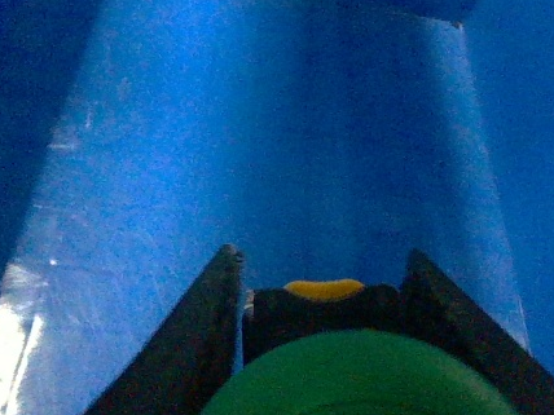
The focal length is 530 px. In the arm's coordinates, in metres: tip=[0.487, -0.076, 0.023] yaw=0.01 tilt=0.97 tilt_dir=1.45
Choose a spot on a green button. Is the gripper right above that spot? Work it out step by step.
Green button: at (364, 391)
Where the gripper would land: (224, 337)
Error right in the image ≈ -0.003 m
Error up in the image ≈ -0.022 m
Image right, in the arm's axes = (cos(yaw), sin(yaw)) = (cos(0.01), sin(0.01)) = (1.000, 0.010)
Image up, in the arm's axes = (-sin(yaw), cos(yaw)) = (-0.010, 1.000)
Move = error right × image right + error up × image up = -0.003 × (1.000, 0.010) + (-0.022) × (-0.010, 1.000) = (-0.003, -0.022) m
Target = tip + move = (0.487, -0.076) + (-0.003, -0.022) = (0.484, -0.098) m
Distance to move = √((-0.003)² + (-0.022)²) = 0.022 m
Lined up (within 0.02 m)? 0.022 ≥ 0.02, so no
